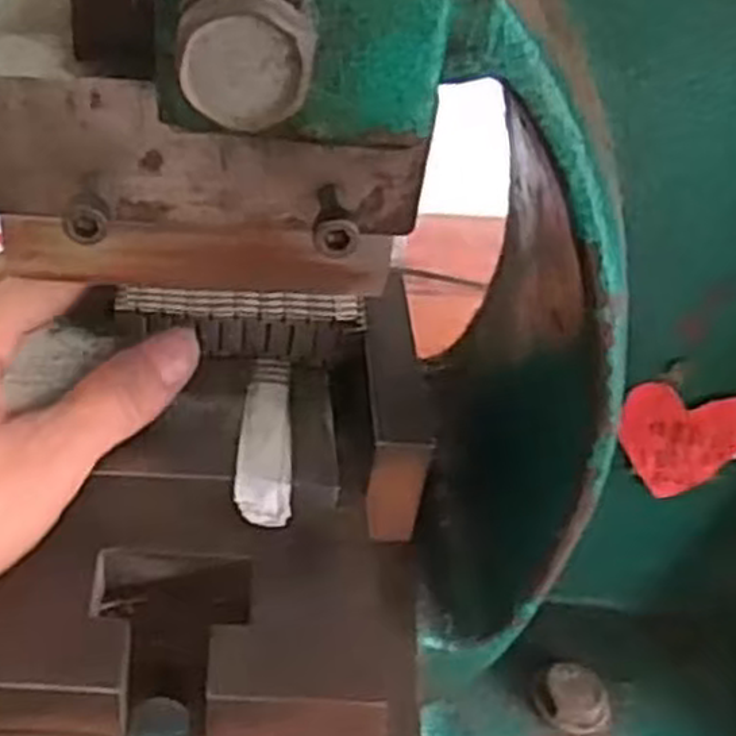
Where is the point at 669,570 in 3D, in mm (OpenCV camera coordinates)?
(99, 67, 346)

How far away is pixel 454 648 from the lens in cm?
28.0

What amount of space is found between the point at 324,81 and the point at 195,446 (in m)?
0.147

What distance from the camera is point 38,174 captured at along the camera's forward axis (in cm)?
20.3

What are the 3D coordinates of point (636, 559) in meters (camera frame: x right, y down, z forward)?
(0.089, 0.065, 0.350)

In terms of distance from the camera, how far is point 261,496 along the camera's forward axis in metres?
0.259

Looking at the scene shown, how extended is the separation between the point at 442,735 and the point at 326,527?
0.097 meters

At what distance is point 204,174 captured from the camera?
0.684 ft

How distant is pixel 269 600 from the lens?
25.1 centimetres

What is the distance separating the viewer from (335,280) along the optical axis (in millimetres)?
252

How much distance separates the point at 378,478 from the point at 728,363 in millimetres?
108

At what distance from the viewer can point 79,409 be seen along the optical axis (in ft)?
0.793

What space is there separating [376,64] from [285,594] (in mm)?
156

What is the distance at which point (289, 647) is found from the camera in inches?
9.69

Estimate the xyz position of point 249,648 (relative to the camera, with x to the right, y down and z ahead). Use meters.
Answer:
(-0.030, 0.069, 0.241)

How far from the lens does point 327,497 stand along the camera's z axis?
0.268m

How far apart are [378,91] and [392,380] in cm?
22.1

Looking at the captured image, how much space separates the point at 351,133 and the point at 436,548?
0.181 m
